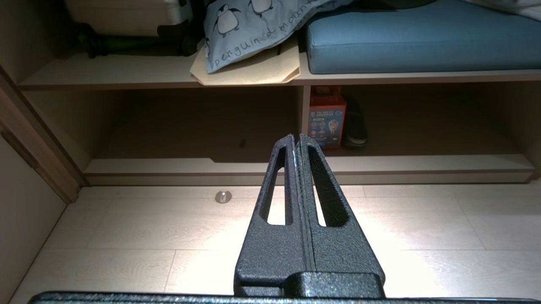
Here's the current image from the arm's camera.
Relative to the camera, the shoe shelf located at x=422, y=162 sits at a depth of 954 mm.
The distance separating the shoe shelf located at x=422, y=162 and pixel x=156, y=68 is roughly 913 mm.
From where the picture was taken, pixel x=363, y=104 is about 1190 mm away.
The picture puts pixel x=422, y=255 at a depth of 798 mm.
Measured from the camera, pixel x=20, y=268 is 807 mm away.
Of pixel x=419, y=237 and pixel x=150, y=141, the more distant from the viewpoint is pixel x=150, y=141.
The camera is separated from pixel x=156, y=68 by 787 mm.
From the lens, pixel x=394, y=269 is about 775 mm away.
